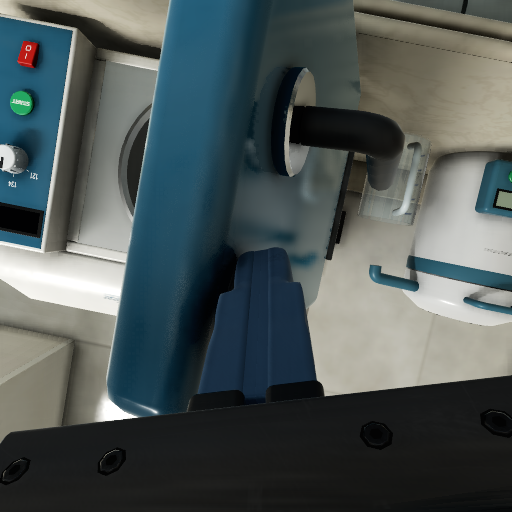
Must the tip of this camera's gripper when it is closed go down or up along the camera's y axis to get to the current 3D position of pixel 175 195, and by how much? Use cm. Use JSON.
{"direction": "up", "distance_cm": 3.0}

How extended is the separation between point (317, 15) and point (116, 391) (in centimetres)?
19.4

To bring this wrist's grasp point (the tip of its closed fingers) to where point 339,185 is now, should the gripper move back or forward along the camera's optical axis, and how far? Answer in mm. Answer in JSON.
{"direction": "forward", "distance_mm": 254}

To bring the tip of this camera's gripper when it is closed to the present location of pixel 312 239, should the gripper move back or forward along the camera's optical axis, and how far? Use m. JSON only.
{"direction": "forward", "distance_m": 0.159}

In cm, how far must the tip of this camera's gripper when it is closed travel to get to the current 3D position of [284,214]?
6.1

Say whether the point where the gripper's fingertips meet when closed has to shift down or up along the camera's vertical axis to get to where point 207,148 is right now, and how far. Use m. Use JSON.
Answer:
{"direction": "up", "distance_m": 0.046}

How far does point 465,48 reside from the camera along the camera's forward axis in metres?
0.354

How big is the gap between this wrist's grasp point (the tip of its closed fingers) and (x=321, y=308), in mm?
823

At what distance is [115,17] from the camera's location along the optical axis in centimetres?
42.6

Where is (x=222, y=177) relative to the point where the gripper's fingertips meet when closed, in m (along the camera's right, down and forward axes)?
(-0.016, -0.037, -0.028)

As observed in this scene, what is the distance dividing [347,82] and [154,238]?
10.06 inches

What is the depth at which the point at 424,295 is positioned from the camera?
685 millimetres

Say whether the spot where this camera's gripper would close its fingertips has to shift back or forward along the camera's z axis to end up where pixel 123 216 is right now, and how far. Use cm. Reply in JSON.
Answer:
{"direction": "forward", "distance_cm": 33.5}

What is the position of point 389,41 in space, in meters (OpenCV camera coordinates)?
(0.133, -0.214, 0.364)

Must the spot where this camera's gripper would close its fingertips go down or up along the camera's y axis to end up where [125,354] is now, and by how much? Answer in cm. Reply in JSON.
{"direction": "down", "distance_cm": 2.7}

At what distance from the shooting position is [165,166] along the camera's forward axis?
127mm

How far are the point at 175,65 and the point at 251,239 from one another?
7.2 centimetres

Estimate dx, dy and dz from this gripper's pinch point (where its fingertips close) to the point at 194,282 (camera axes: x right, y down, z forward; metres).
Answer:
(-0.026, 0.000, -0.026)

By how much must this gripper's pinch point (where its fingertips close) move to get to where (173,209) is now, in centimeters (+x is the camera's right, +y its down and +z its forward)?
(-3.4, -2.6, -2.6)

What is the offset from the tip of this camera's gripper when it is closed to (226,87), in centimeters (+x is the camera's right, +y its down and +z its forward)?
(-1.5, -6.6, -3.2)
